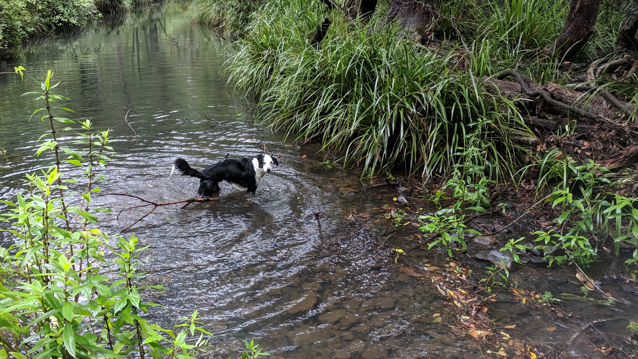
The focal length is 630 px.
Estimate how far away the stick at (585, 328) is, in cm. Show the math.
Endpoints: (566, 344), (609, 318)
Real size ≈ 27.7 cm
Size in the image = √((609 − 566)² + (344 − 318)²) = 50 px
Distance from the camera = focal length × real size / size in the image = 630 × 27.7 / 50 = 349.0 cm
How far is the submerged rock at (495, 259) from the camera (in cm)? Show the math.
Endpoints: (474, 254), (516, 265)
Real size ≈ 29.7 cm
Size in the image = √((516 − 474)² + (265 − 254)²) = 43 px
Distance from the camera = focal length × real size / size in the image = 630 × 29.7 / 43 = 435.1 cm
